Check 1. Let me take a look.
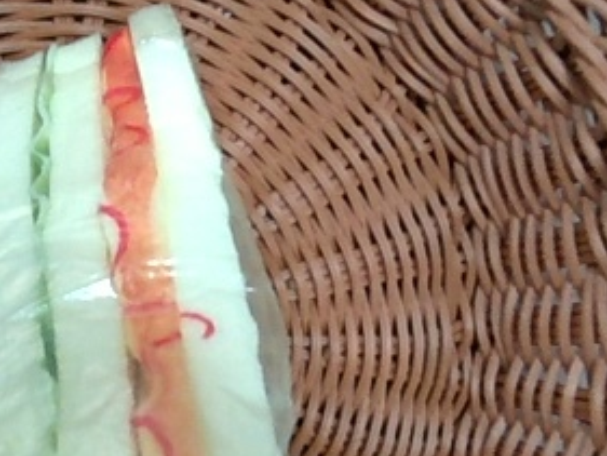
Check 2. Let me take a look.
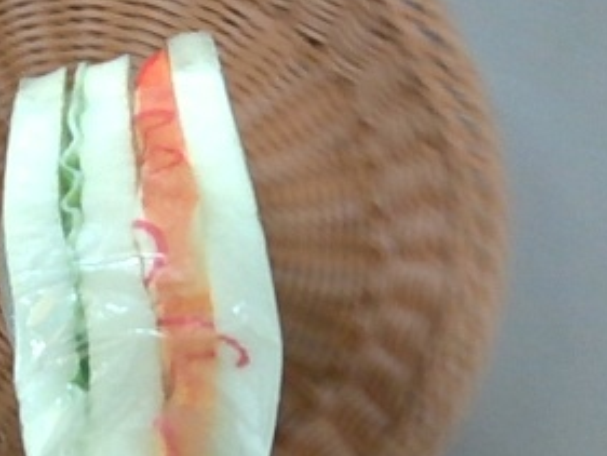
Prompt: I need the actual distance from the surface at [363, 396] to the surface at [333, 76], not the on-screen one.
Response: 5 inches

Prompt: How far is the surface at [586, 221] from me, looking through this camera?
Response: 14 inches

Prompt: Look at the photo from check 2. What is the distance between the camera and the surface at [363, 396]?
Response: 13 inches

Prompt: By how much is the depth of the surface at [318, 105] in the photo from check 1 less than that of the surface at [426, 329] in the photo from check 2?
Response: 3 inches

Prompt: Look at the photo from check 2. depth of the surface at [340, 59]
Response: 13 inches

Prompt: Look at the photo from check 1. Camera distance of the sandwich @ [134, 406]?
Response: 5 inches

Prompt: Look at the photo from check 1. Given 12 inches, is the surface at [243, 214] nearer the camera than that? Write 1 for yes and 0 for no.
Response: 1

